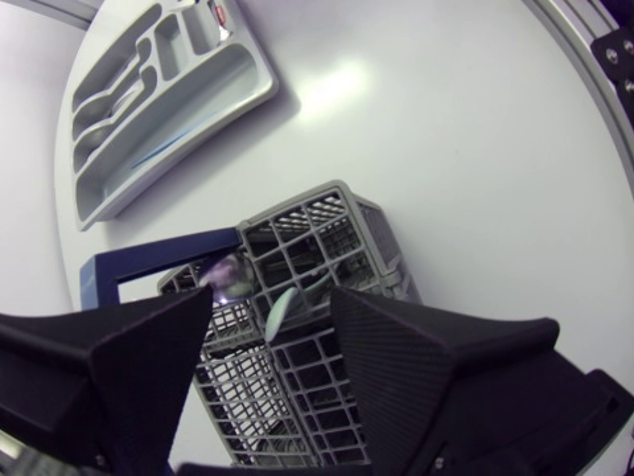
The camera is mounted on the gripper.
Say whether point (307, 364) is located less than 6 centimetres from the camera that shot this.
nope
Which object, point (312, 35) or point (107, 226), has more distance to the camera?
point (107, 226)
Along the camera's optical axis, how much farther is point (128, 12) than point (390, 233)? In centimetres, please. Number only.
16.0
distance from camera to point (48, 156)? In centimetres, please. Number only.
50.9
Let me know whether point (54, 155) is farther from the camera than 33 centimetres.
yep
